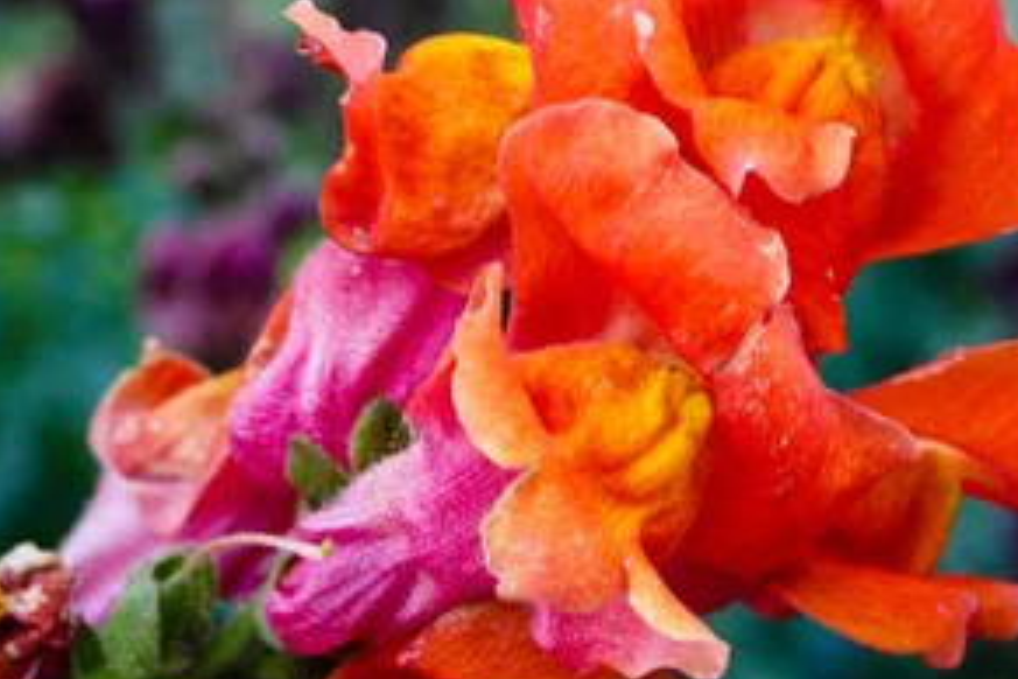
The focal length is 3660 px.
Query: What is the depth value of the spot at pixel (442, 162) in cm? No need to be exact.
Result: 23
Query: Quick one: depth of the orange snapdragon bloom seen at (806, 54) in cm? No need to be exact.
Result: 24
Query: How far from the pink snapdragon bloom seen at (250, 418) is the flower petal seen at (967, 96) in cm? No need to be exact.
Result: 5
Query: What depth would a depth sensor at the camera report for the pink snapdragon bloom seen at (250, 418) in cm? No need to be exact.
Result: 24
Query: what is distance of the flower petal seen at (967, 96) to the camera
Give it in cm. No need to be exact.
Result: 24
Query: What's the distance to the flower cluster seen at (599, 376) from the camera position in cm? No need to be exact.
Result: 23
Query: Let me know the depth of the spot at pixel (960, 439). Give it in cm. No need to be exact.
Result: 24
